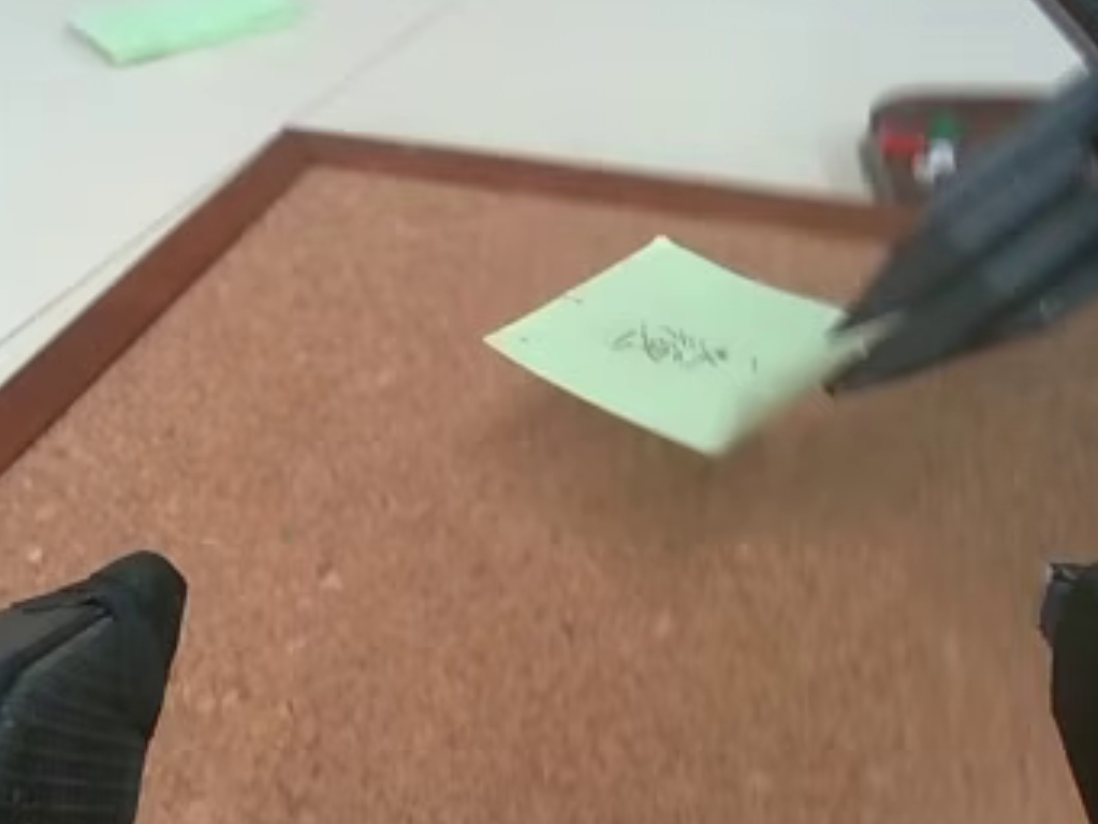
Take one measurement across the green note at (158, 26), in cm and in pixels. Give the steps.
Physical size ≈ 8.2 cm
Edge pixels: (88, 41), (287, 0)
Size in the image = √((287 - 88)² + (41 - 0)²) = 203 px
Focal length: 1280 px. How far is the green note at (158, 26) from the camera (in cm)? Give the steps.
Depth = focal length · physical size / size in the image = 1280 · 8.2 / 203 = 51.7 cm
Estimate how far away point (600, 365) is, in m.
0.249
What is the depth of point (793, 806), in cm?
19.3
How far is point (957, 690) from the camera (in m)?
0.210
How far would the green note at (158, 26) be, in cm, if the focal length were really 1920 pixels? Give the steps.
Depth = focal length · physical size / size in the image = 1920 · 8.2 / 203 = 77.6 cm
